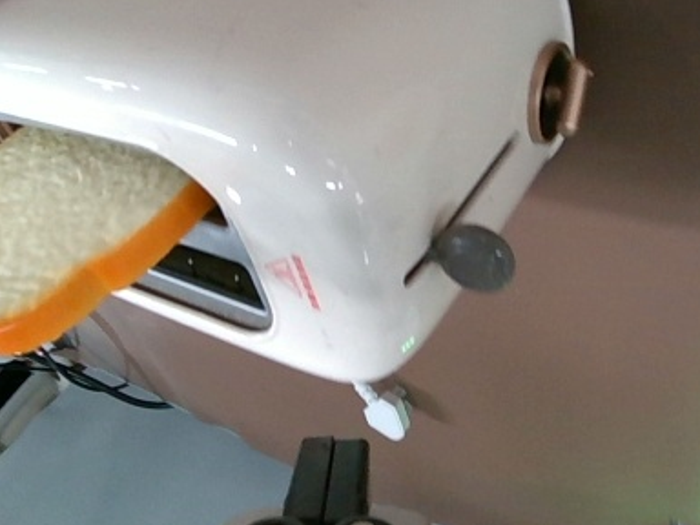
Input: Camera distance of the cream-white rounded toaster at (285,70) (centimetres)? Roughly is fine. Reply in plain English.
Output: The cream-white rounded toaster at (285,70) lies at roughly 19 cm from the camera.
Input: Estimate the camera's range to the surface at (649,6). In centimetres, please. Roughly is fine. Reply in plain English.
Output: As far as I can tell, the surface at (649,6) is 26 cm from the camera.
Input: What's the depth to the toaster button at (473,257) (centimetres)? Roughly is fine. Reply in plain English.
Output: From the lens, the toaster button at (473,257) is about 20 cm away.
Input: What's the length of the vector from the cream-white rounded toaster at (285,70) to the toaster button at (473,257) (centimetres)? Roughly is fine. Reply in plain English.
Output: The straight-line distance between the cream-white rounded toaster at (285,70) and the toaster button at (473,257) is 8 cm.
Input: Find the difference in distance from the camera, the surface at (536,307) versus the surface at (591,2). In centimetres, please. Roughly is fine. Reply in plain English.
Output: Relative to the surface at (591,2), the surface at (536,307) is further back by 15 cm.
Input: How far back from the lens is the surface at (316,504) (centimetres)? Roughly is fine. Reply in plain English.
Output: The surface at (316,504) lies at roughly 13 cm from the camera.
